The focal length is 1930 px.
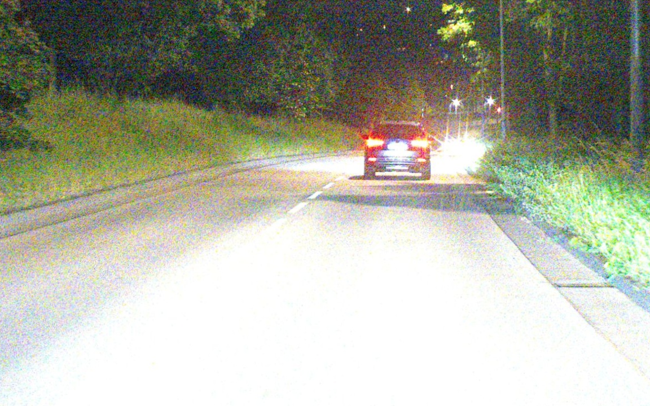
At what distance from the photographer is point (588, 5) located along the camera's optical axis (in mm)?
52440

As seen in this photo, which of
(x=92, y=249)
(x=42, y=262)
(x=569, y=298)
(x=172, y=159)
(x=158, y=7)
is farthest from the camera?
(x=158, y=7)

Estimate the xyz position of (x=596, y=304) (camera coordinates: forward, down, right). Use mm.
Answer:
(16303, 852, 2294)

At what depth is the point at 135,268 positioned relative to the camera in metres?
19.6

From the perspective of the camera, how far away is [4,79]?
3076 cm

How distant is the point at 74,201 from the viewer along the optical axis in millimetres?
31847

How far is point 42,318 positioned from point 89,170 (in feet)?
63.5

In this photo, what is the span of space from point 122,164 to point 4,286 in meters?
19.7

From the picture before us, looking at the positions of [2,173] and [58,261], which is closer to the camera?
[58,261]

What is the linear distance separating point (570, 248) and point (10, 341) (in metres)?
11.0

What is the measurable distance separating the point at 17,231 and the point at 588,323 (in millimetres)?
12366

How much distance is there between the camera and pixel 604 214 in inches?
827

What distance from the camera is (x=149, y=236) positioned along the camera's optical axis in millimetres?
24709

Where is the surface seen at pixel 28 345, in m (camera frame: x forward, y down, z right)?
(12.94, 0.94, -1.96)

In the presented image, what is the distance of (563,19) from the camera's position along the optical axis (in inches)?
2381

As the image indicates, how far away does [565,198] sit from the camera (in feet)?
88.2

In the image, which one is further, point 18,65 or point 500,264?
point 18,65

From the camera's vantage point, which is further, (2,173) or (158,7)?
(158,7)

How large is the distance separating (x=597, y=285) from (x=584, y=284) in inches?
5.0

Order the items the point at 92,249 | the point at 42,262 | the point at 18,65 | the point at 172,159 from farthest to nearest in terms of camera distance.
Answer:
the point at 172,159 > the point at 18,65 > the point at 92,249 > the point at 42,262

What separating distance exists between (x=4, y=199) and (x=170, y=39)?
31.0m

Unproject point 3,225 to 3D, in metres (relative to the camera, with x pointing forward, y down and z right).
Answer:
(26.33, 0.30, -4.33)

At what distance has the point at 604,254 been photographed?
2030cm
